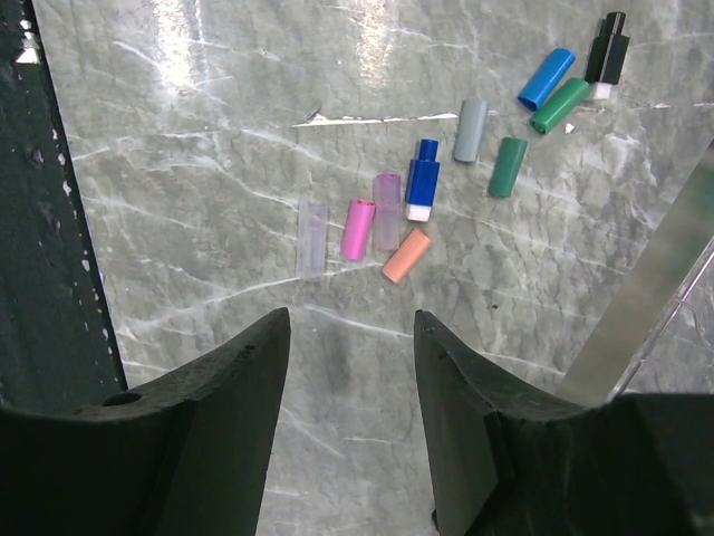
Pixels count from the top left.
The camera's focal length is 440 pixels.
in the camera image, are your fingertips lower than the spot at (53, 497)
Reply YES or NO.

NO.

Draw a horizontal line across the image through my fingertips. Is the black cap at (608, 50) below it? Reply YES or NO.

NO.

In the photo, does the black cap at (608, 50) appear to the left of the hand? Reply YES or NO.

NO.

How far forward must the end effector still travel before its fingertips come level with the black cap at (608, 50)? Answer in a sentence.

Along the gripper's pointing direction, the black cap at (608, 50) lies ahead of the fingertips by 5.6 inches.

